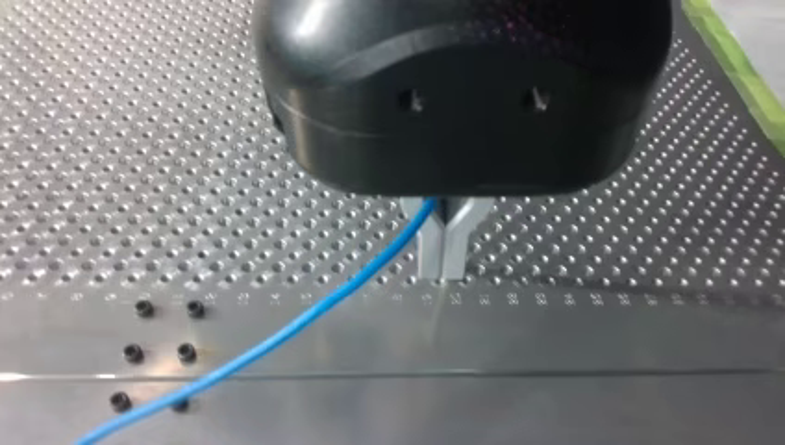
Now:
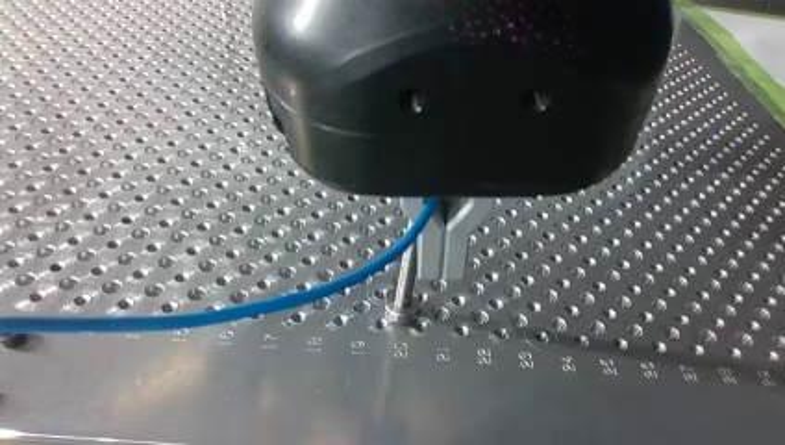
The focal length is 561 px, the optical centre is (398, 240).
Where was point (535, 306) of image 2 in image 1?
[544, 258]
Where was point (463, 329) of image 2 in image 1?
[495, 279]
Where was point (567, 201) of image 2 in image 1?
hidden
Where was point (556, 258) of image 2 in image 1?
[556, 218]
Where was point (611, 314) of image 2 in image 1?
[598, 260]
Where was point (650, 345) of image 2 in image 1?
[625, 281]
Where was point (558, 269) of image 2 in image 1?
[558, 228]
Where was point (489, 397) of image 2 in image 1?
[519, 326]
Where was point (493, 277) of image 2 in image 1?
[512, 238]
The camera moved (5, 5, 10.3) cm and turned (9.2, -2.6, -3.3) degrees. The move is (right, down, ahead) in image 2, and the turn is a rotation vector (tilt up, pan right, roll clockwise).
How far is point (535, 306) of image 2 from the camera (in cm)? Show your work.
In image 1: (544, 258)
Lens distortion: small
With the camera's turn undone = (544, 258) rotated by (-9.2, 2.6, 3.3) degrees = (571, 360)
Parallax in y = 360 - 306 = 54 px
Pixels from centre = 360 - 240 = 120 px
Depth = (focal length × move down - pixels from centre × move ahead) / parallax = (561 × 5 - 120 × 10.3) / 54 = (2805 - 1236) / 54 = 1569 / 54 = 29.1 cm
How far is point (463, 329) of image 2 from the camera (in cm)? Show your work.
In image 1: (495, 279)
Lens distortion: small
With the camera's turn undone = (495, 279) rotated by (-9.2, 2.6, 3.3) degrees = (519, 379)
Parallax in x = 519 - 463 = 56 px
Pixels from centre = 519 - 398 = 121 px
Depth = (focal length × move right - pixels from centre × move ahead) / parallax = (561 × 5 - 121 × 10.3) / 56 = (2805 - 1246.3) / 56 = 1558.7 / 56 = 27.8 cm
